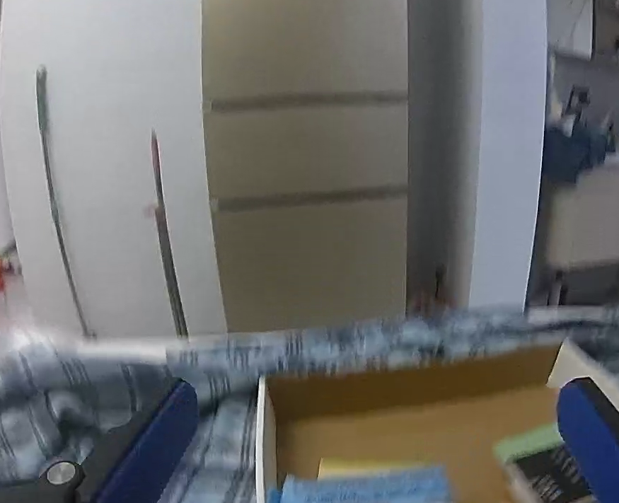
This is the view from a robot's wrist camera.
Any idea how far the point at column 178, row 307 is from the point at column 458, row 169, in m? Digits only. 1.02
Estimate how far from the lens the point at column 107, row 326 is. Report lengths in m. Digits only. 1.68
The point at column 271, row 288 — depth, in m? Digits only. 1.19
